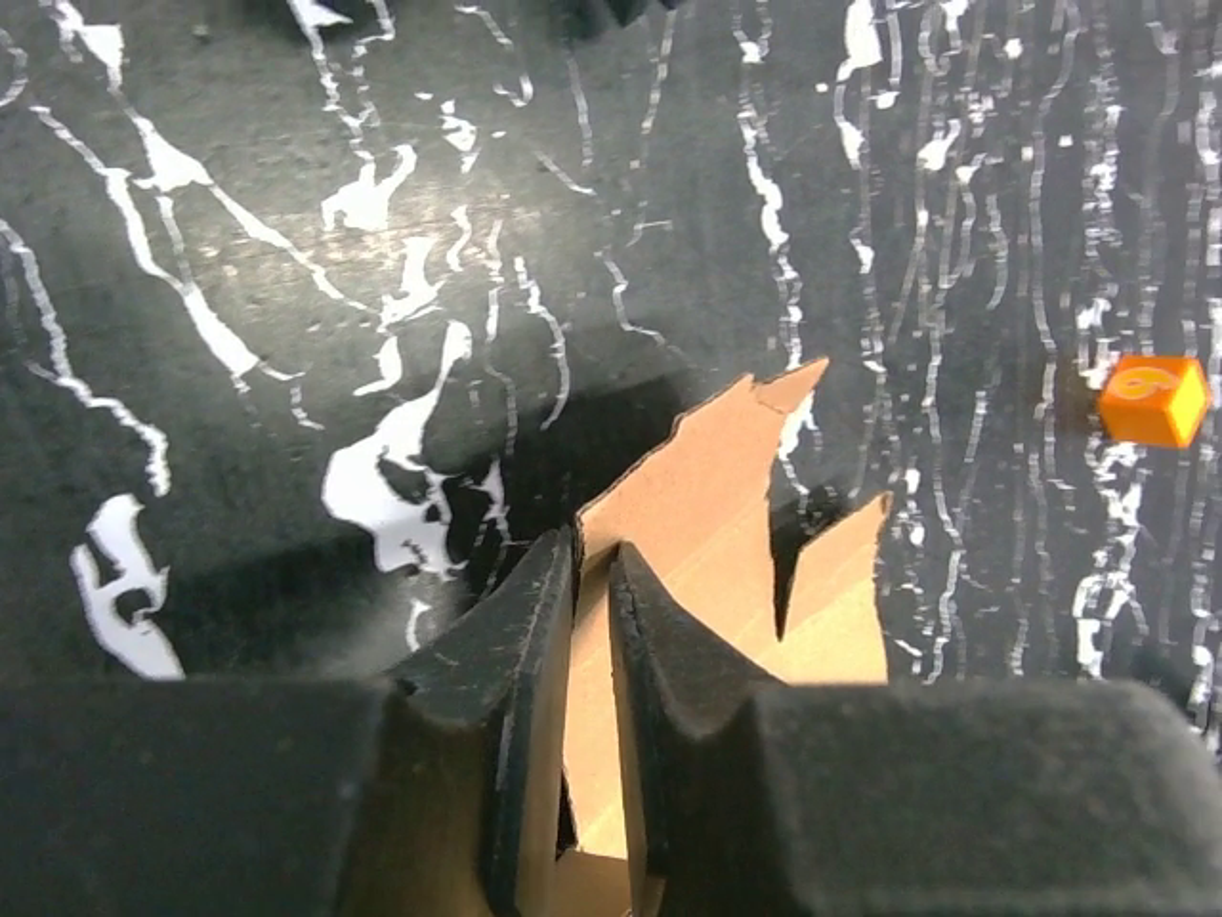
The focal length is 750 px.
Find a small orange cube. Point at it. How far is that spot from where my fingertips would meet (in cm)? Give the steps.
Where the fingertips would meet: pixel (587, 558), depth ≈ 14.9 cm
Small orange cube: pixel (1152, 400), depth ≈ 31.3 cm
Forward = object depth − fingertip depth = 31.3 − 14.9 = 16.4 cm
Right of the fingertips ≈ 23.7 cm
Down from the fingertips ≈ -4.6 cm
Straight-line distance = √(forward² + right² + down²) = √(16.4² + 23.7² + (-4.6)²) = 29.2 cm
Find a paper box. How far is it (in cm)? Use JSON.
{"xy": [726, 516], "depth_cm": 19.1}
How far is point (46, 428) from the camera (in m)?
0.13
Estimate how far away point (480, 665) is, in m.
0.08
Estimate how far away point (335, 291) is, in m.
0.15
